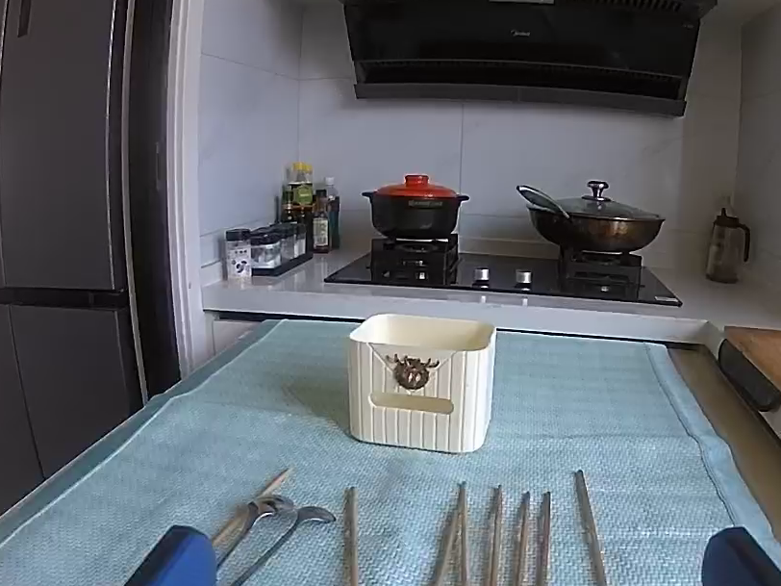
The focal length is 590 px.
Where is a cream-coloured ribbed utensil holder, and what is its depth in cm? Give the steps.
Location: (419, 376)
Opposite edges: (348, 377), (492, 388)
Span in the image = √((492 − 348)² + (388 − 377)²) = 144 px
Actual span ≈ 16.6 cm
Distance = focal length × actual span ÷ span in the image = 590 × 16.6 ÷ 144 = 68.0 cm
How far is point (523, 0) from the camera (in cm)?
123.5
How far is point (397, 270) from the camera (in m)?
1.350
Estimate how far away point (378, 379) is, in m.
0.672
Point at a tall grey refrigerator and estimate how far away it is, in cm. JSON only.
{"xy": [24, 76], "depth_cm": 102.2}
